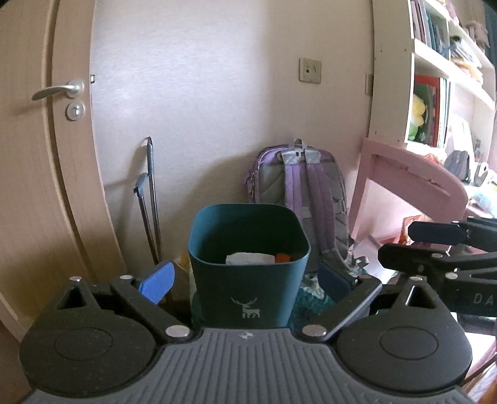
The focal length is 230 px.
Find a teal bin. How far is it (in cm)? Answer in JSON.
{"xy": [239, 296], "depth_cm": 38.2}
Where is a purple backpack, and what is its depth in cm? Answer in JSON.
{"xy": [301, 177], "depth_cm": 69.6}
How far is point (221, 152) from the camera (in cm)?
72.1
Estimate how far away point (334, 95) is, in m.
0.71
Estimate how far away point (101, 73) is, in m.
0.51
